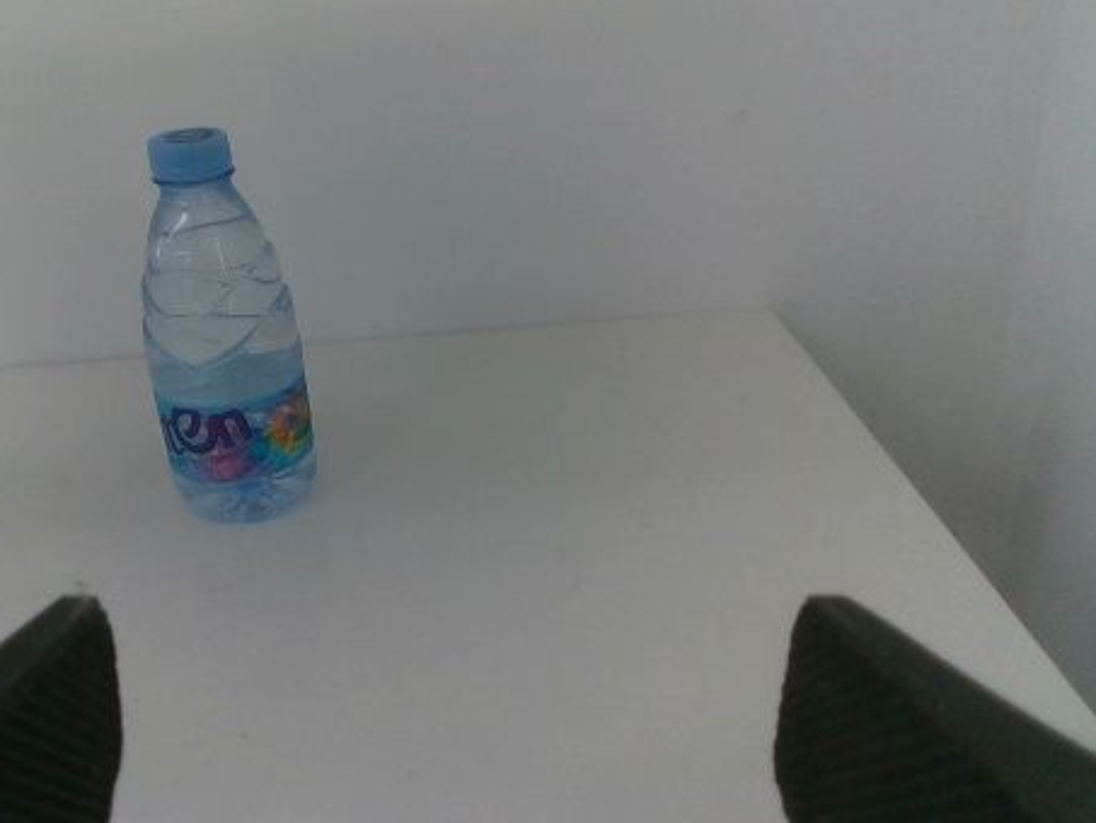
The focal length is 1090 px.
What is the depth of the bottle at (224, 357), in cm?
46.1
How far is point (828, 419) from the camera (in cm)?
53.4
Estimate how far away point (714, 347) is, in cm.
62.1
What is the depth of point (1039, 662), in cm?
36.8
